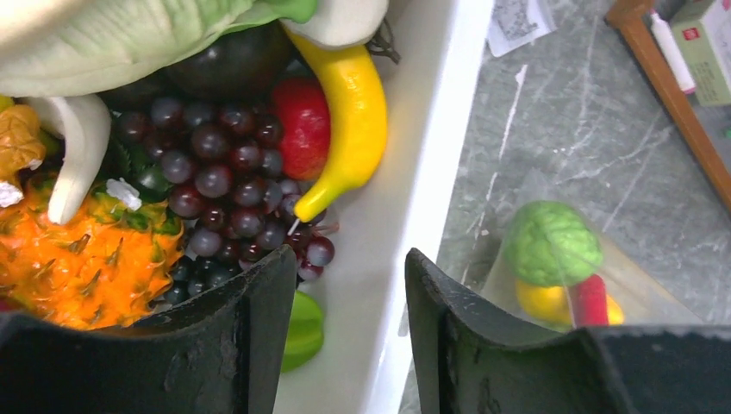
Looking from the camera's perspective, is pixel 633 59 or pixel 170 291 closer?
pixel 170 291

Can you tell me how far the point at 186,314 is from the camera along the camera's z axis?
0.261 ft

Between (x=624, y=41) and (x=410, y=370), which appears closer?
(x=410, y=370)

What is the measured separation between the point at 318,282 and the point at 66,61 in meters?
0.216

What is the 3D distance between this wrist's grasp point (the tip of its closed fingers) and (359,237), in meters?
0.097

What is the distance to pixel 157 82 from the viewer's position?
21.3 cm

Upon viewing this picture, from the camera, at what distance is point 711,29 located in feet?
1.241

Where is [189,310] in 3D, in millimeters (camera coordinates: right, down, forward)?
(-39, 23, 83)

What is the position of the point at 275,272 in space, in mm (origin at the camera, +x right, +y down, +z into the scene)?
(-27, 19, 115)

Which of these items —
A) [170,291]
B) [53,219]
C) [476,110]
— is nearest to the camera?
[53,219]

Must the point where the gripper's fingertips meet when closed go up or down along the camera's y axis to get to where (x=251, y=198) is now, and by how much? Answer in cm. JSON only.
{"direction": "up", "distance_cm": 2.4}

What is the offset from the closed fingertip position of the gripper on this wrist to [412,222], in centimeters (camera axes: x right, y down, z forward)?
(3.1, -1.1, 4.7)

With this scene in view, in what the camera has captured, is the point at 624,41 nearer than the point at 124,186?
No

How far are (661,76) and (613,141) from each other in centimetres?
8.3

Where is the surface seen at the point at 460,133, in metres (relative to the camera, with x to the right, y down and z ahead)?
(0.051, -0.040, 0.197)

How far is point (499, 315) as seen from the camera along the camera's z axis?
3.21 inches

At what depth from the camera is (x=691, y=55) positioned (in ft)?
1.306

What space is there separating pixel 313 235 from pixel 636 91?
42.3cm

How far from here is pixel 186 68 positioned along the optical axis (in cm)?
18.7

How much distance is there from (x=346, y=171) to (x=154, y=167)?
0.114m

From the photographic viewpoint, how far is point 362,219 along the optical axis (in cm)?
24.8

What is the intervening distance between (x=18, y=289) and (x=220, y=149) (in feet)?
0.385

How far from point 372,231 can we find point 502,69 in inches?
9.68

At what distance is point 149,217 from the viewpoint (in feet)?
0.706

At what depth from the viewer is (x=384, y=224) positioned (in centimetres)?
21.7

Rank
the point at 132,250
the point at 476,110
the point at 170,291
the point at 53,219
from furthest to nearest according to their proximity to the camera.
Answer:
1. the point at 476,110
2. the point at 170,291
3. the point at 132,250
4. the point at 53,219

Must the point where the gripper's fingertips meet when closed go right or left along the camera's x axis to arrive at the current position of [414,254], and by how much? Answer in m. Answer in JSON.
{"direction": "right", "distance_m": 0.023}
